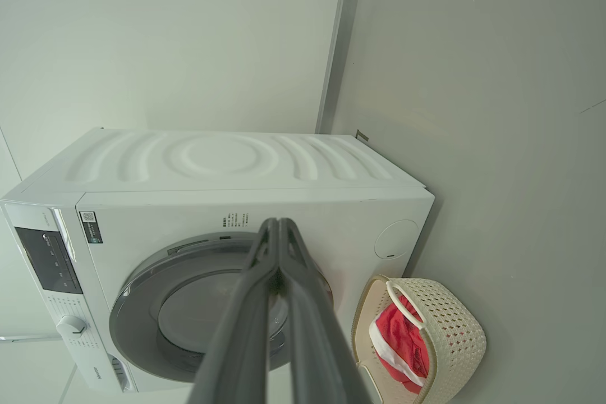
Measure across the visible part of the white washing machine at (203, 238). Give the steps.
Real size ≈ 79.9 cm
Opposite edges: (38, 287), (413, 178)
Apparent size = √((413 - 38)² + (287 - 178)²) = 391 px
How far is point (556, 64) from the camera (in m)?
0.344
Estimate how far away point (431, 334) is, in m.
0.449
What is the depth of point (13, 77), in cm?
83.2
